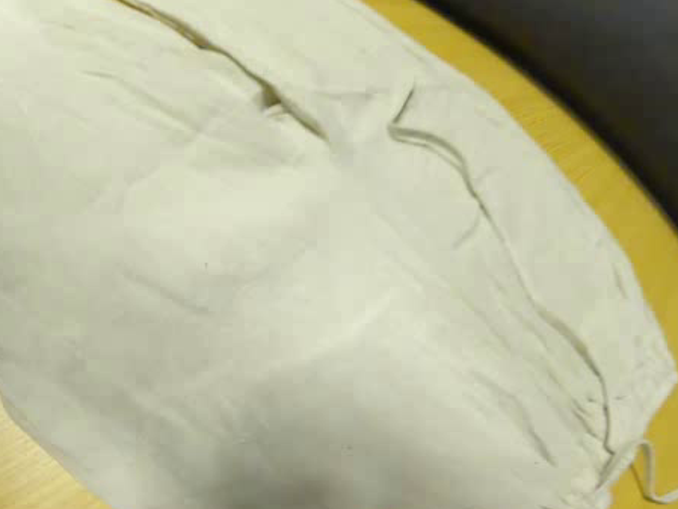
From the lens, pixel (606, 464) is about 21.6 cm away.
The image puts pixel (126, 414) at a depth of 15.3 cm.
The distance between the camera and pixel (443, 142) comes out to 31.2 cm.
